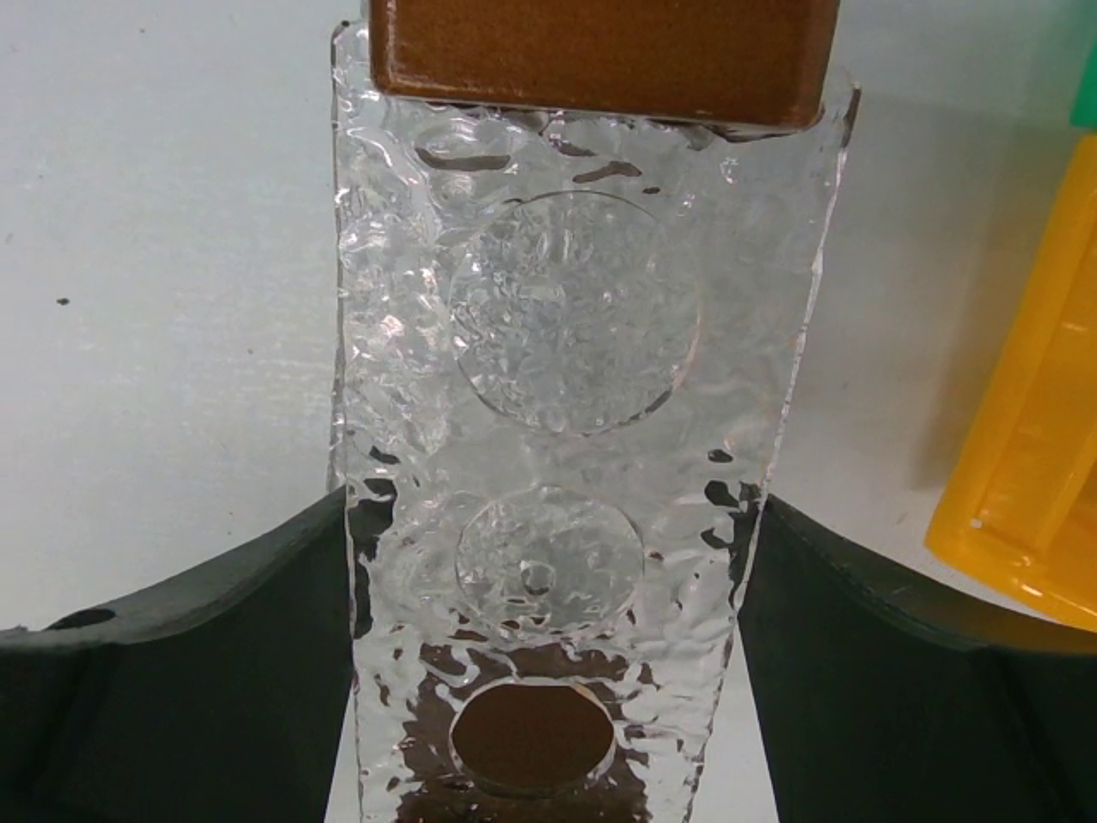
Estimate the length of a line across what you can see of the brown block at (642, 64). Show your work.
Real size ≈ 6.3 cm
Endpoints: (372, 64), (825, 64)
Size in pixels = 825 - 372 = 453 px
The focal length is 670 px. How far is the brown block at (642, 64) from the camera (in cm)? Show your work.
Depth = focal length × real size / size in pixels = 670 × 6.3 / 453 = 9.3 cm
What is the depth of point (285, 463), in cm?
20.7
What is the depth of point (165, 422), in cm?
20.1
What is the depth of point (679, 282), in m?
0.109
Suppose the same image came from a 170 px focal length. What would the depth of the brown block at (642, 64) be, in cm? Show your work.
Depth = focal length × real size / size in pixels = 170 × 6.3 / 453 = 2.4 cm
